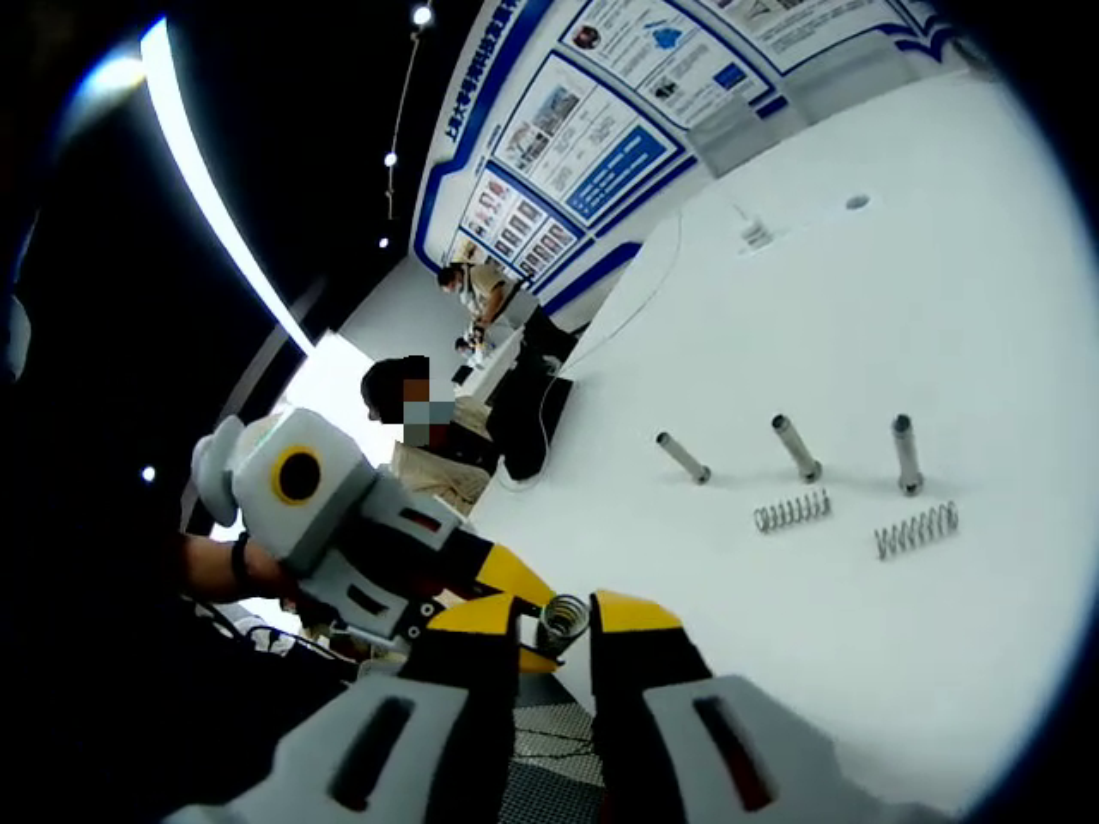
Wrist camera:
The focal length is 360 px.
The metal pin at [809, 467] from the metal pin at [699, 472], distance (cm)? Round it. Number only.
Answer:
10
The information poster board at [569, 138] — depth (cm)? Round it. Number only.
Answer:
190
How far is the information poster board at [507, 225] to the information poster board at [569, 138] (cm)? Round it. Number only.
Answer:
125
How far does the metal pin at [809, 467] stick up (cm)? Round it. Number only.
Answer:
6
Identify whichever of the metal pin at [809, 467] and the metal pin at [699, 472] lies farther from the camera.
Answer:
metal pin at [699, 472]
